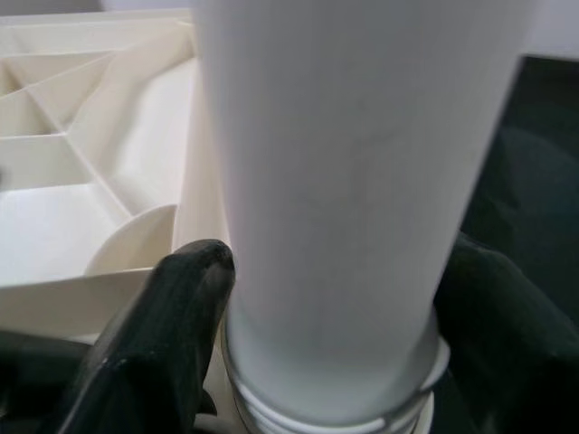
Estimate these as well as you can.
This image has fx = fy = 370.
**What distance is the surface at 350,363 from the camera at?
A. 2.6 cm
B. 4.1 cm
C. 6.4 cm
D. 10.0 cm**
C

**Find the real distance, not the image one, between the surface at 252,383 and the surface at 350,363.
A. 2.2 cm
B. 1.1 cm**
A

**Please tell me the depth of the surface at 182,272 as seen from the camera.
A. 4.2 cm
B. 7.0 cm**
B

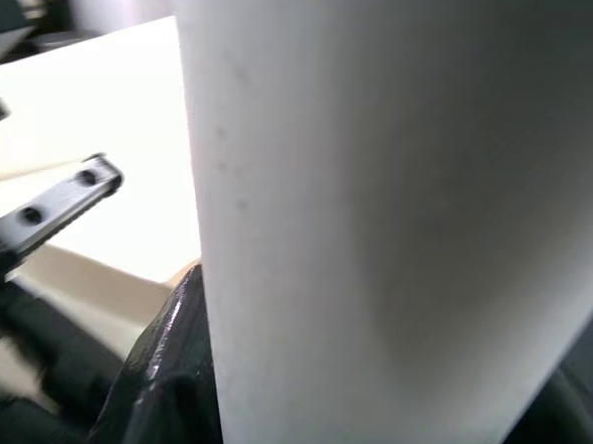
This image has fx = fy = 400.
**What distance is the surface at 243,408 from the camera at?
A. 3.5 cm
B. 2.0 cm
C. 10.9 cm
D. 6.2 cm**
D

**Find the real distance, not the image one, between the surface at 424,353 and the surface at 243,408.
A. 2.9 cm
B. 7.0 cm
C. 4.5 cm
D. 10.8 cm**
A

**Please tell me the depth of the surface at 424,353 as seen from the camera.
A. 8.7 cm
B. 12.7 cm
C. 5.9 cm
D. 18.5 cm**
C

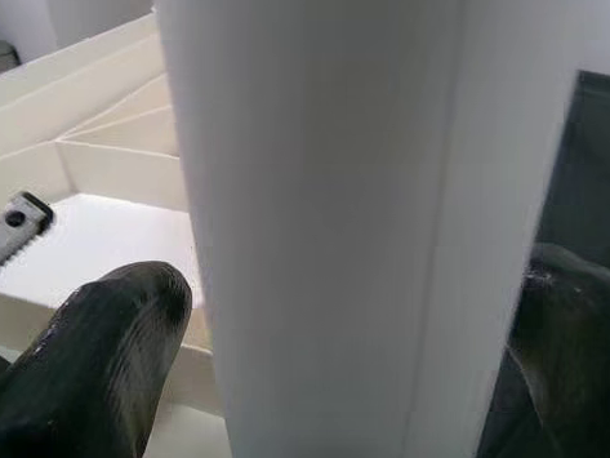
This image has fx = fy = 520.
**What distance is the surface at 341,356 from the camera at?
A. 3.2 cm
B. 1.6 cm
C. 0.8 cm
D. 6.2 cm**
D

**Find the real distance, not the image one, between the surface at 433,348 and the surface at 426,414.**
1.1 cm

**Please tell me the depth of the surface at 431,452 as seen from the camera.
A. 11.6 cm
B. 7.1 cm
C. 4.4 cm**
B

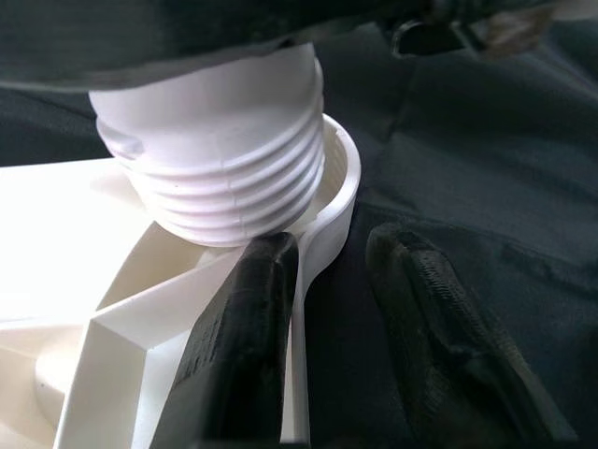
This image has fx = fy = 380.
**What distance is the surface at 466,320 from the camera at?
A. 3.4 cm
B. 6.1 cm**
B

**Find the real distance, not the image one, between the surface at 24,407 and the surface at 466,320.
A. 3.3 cm
B. 8.5 cm
C. 13.7 cm
D. 5.3 cm**
C

**Please tell me the depth of the surface at 542,307 as seen from the camera.
A. 3.3 cm
B. 11.9 cm
C. 22.4 cm
D. 6.3 cm**
B

